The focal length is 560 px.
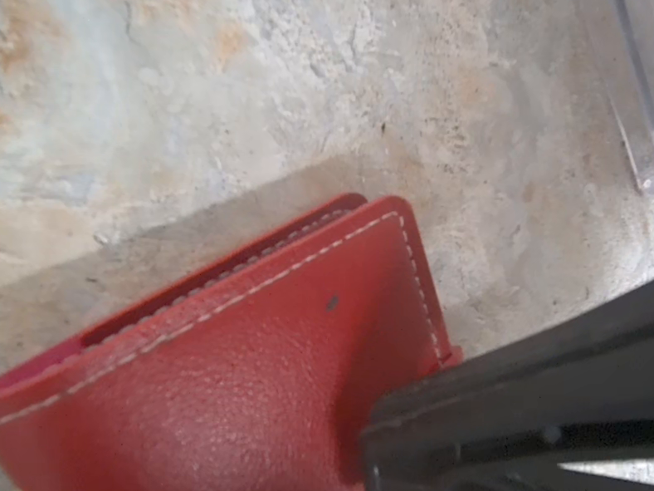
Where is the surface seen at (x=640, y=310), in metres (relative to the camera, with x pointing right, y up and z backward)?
(0.051, -0.010, -0.088)

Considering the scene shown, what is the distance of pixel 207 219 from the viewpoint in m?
0.10

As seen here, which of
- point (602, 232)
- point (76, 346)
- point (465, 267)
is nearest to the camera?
point (76, 346)

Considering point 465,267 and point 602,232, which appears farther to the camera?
point 602,232

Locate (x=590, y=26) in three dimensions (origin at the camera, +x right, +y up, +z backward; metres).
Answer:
(0.077, 0.059, -0.162)

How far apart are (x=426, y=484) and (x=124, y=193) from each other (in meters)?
0.07

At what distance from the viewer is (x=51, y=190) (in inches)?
3.54

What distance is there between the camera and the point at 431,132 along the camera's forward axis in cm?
13.0

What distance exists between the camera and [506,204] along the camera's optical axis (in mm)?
142

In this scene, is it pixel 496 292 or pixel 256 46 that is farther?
pixel 496 292

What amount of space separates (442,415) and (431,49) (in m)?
0.08

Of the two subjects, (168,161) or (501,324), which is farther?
(501,324)

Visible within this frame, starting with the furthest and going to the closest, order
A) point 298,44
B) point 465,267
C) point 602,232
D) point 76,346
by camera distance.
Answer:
point 602,232, point 465,267, point 298,44, point 76,346

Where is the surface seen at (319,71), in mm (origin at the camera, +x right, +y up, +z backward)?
(-2, 32, -116)

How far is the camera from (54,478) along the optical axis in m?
0.09

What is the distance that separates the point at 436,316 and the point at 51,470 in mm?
75

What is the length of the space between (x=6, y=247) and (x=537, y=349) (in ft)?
0.29

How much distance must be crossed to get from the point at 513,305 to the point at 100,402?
0.10 metres

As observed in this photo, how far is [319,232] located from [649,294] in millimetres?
57

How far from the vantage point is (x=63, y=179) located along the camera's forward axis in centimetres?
9.1

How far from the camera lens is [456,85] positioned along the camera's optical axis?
0.14m

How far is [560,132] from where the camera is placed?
0.505ft

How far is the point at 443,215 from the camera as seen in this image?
0.429 feet
